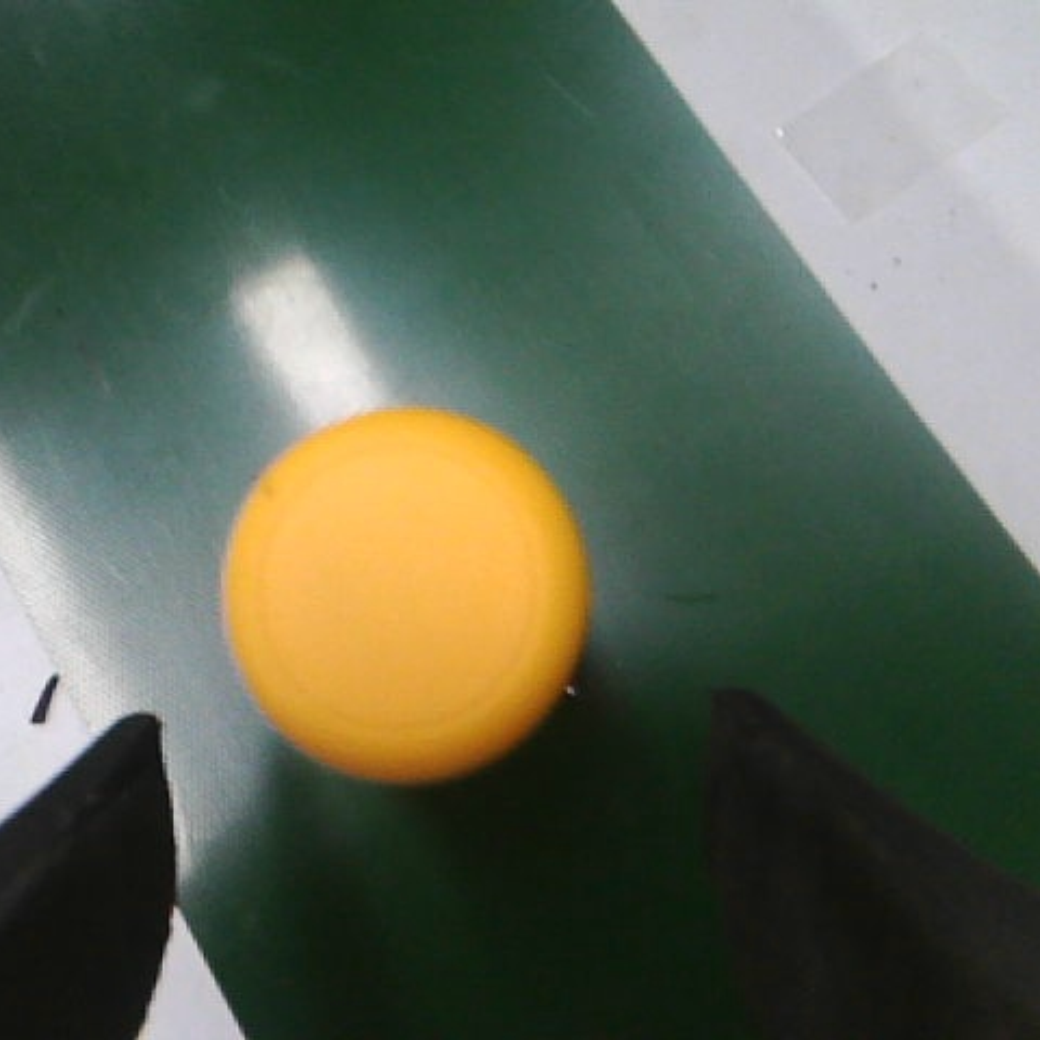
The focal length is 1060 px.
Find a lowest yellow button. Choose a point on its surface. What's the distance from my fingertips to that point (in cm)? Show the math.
Where the fingertips would meet: at (454, 788), depth ≈ 11.7 cm
Lowest yellow button: at (406, 579), depth ≈ 6.8 cm
Ahead = object depth - fingertip depth = 6.8 - 11.7 = -4.9 cm
Right of the fingertips ≈ -0.4 cm
Down from the fingertips ≈ -2.7 cm
Straight-line distance = √(ahead² + right² + down²) = √((-4.9)² + (-0.4)² + (-2.7)²) = 5.6 cm
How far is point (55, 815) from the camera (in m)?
0.091
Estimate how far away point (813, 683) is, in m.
0.174
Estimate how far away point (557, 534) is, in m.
0.070
